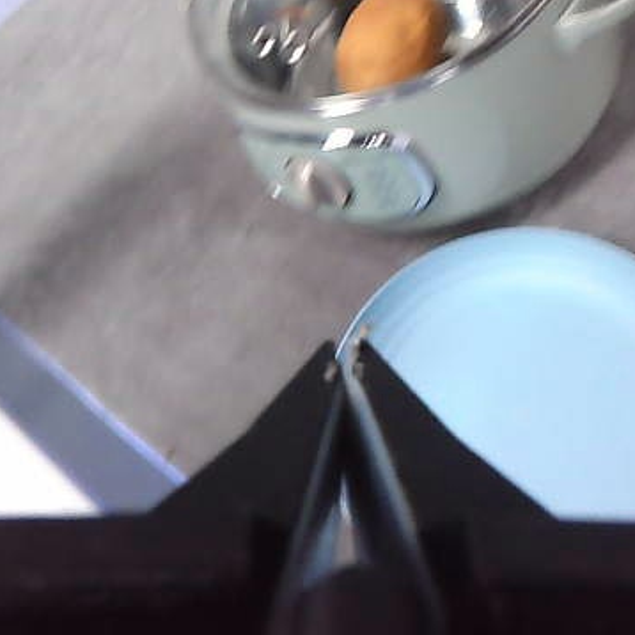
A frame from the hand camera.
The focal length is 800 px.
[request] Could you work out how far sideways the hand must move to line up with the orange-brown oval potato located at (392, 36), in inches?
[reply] right: 1.1
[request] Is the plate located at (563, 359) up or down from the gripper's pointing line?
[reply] down
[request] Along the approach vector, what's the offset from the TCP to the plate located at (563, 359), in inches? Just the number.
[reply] 9.8
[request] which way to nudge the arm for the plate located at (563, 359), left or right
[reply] right
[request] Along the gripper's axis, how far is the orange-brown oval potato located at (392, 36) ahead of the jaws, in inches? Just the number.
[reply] 14.1
